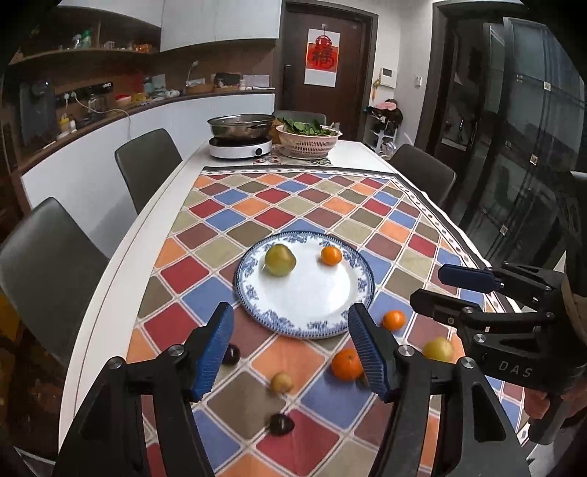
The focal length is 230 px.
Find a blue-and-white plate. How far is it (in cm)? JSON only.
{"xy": [306, 303], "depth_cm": 32.2}
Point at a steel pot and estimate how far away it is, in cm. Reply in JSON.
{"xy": [237, 126], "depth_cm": 68.3}
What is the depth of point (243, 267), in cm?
35.6
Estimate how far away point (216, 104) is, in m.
1.545
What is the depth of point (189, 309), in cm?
30.0
